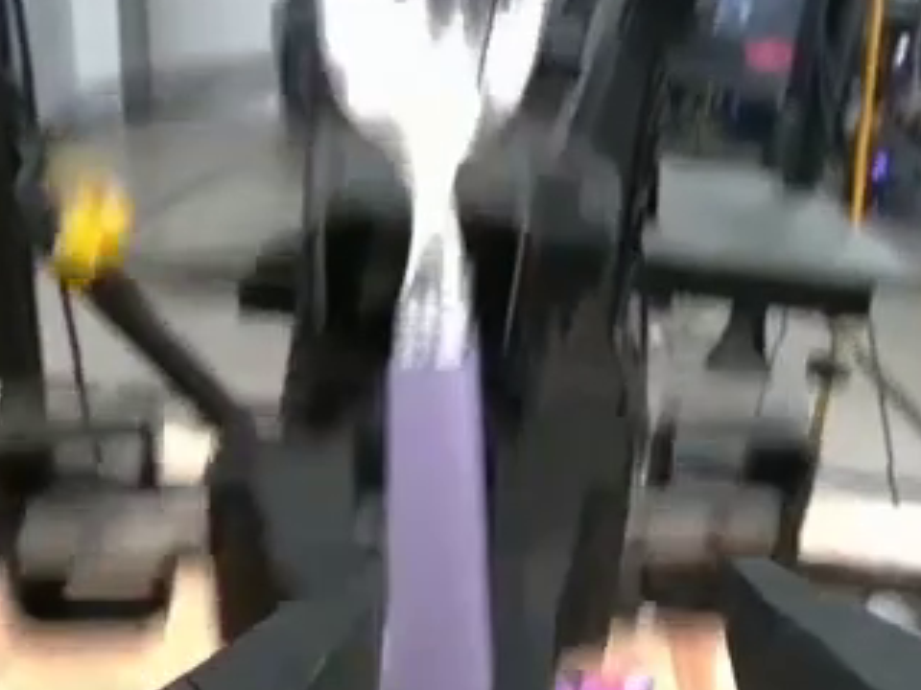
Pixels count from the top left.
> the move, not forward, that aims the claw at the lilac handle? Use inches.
0.7 in left, 0.8 in down.
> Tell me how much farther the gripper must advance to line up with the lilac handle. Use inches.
1.0 in.
